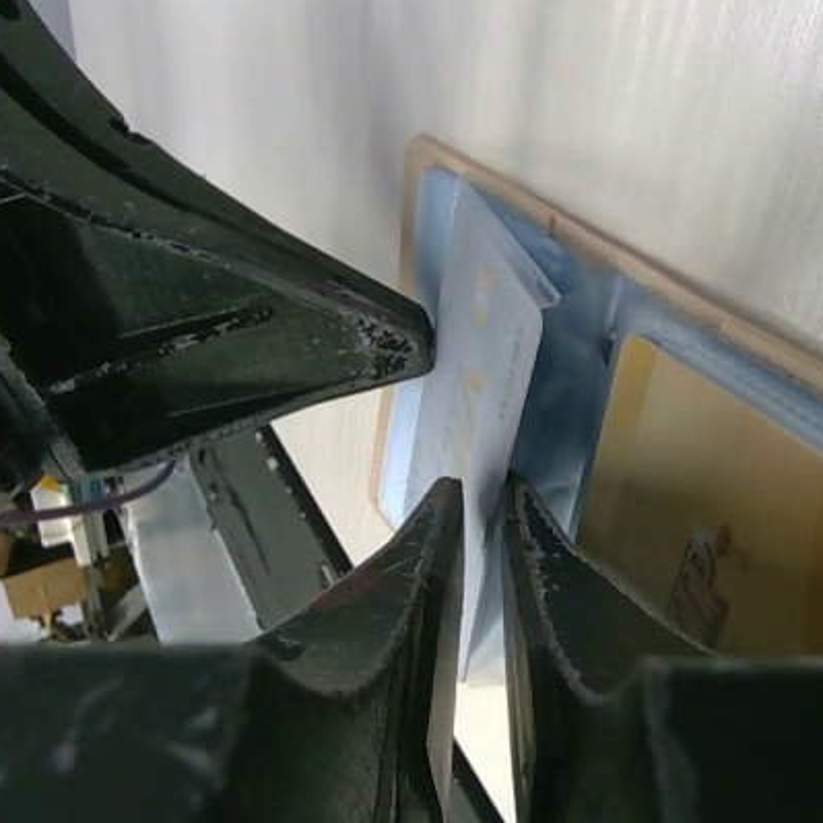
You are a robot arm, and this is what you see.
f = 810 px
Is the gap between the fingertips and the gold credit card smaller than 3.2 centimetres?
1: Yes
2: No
2
